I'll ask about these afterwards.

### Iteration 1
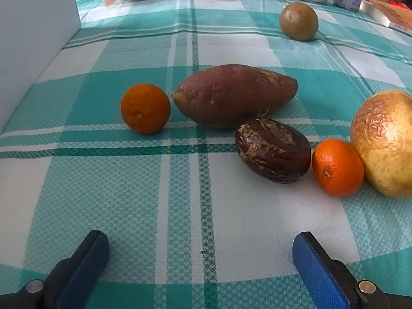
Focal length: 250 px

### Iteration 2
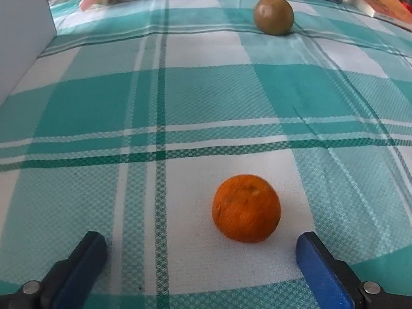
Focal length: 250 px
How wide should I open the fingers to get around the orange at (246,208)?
~31 millimeters.
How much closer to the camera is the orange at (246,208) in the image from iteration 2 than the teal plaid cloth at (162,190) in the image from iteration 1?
32 millimeters.
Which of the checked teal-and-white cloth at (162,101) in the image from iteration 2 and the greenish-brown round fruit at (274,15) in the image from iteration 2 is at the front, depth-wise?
The checked teal-and-white cloth.
